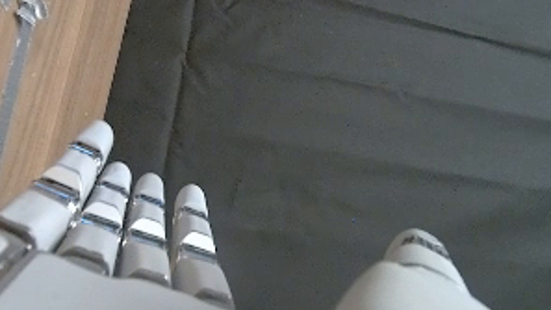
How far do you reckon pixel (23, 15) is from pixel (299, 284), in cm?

42.1

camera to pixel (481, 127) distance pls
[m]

0.596

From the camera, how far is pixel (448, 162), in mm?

582

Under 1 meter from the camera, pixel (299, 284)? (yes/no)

yes

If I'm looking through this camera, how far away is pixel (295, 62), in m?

0.538

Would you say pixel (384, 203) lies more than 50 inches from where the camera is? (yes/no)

no

